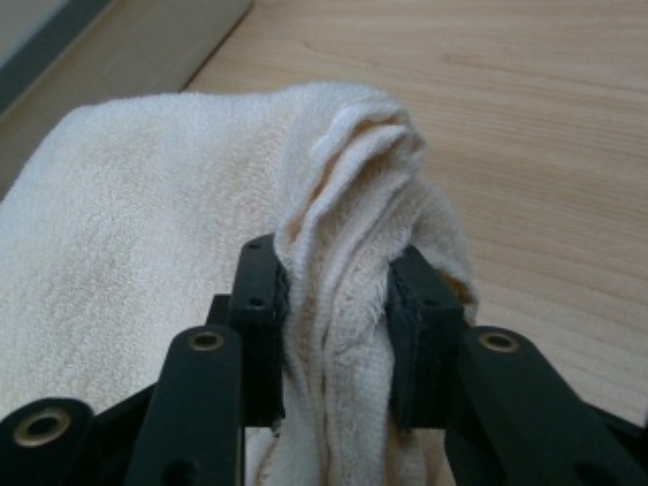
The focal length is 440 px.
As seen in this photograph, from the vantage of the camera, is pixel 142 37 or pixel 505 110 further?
pixel 142 37

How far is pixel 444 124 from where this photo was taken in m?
0.212

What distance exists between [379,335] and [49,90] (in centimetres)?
21.7

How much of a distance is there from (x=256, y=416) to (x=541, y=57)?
0.215 meters

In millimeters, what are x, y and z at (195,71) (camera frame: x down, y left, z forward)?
(-116, 87, 292)

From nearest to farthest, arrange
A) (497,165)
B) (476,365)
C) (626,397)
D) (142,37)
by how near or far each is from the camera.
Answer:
(476,365) < (626,397) < (497,165) < (142,37)

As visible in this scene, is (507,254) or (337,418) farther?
(507,254)

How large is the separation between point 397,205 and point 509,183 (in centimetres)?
11.0

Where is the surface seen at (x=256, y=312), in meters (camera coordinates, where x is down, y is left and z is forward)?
(0.012, 0.011, 0.073)

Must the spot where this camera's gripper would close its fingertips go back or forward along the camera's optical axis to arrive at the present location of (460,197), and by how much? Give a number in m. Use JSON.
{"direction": "forward", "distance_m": 0.077}

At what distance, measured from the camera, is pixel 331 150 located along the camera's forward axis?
9.1cm

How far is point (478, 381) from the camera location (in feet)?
0.210

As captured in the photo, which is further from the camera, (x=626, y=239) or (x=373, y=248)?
(x=626, y=239)

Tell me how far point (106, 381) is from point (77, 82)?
0.186 metres

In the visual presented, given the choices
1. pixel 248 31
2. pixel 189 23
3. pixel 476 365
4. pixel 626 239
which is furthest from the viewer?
pixel 248 31

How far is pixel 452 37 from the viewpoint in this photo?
241 mm

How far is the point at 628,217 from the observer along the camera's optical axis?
0.546 ft

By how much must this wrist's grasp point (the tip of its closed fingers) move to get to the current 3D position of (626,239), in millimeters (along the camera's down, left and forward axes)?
(-7, -106, 50)

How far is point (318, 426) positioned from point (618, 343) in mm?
112

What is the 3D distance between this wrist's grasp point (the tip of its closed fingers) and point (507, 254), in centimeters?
9.1

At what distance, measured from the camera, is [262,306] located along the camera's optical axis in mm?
73

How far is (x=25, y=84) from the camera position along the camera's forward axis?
7.83 inches

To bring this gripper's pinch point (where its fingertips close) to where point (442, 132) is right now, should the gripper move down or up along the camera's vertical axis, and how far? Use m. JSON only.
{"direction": "up", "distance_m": 0.058}

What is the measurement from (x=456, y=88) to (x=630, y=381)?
14.6cm

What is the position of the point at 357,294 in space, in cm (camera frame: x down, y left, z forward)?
(1.0, -0.6, 8.8)

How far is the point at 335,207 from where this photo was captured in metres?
0.091

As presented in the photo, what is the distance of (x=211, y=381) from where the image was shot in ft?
0.194
